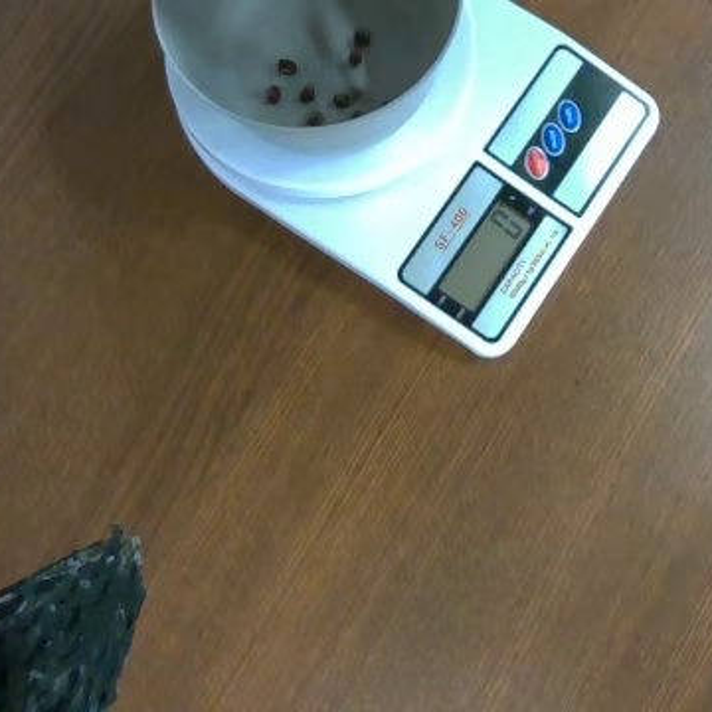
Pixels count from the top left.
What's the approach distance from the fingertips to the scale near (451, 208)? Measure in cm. 23 centimetres
